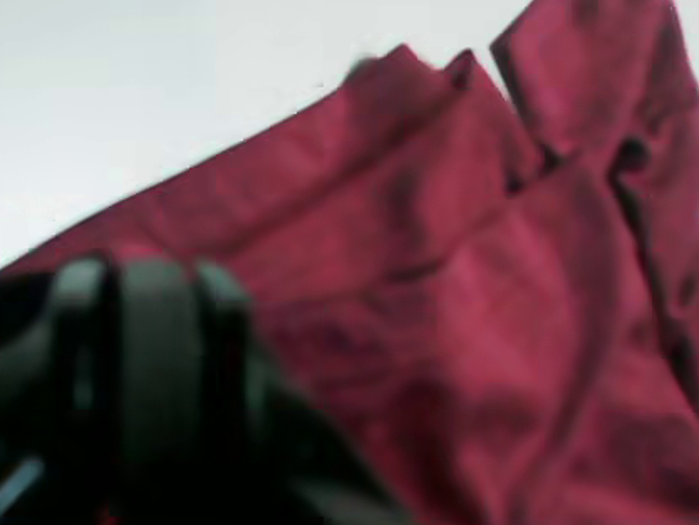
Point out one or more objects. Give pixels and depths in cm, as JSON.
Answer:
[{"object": "t-shirt", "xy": [545, 354], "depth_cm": 27.8}]

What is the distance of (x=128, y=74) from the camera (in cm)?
19.5

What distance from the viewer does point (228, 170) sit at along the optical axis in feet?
0.694

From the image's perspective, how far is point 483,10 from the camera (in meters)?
0.313

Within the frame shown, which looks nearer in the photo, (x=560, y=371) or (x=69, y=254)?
(x=69, y=254)

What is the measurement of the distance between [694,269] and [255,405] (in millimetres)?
309

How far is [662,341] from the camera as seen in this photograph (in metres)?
0.358

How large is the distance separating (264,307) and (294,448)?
11.9 cm

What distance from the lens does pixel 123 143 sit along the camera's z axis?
0.624 feet

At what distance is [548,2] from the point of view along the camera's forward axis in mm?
341

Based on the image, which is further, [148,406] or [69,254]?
[69,254]

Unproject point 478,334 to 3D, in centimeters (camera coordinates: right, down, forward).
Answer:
(3.2, 2.0, 25.3)

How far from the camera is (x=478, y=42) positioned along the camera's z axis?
306 millimetres

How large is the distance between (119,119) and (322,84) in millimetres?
68

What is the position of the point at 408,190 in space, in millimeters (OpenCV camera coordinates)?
(13, -18, 250)

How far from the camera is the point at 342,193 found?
9.24 inches

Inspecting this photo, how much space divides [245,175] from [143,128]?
1.14 inches

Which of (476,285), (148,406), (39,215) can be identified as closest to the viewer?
(148,406)
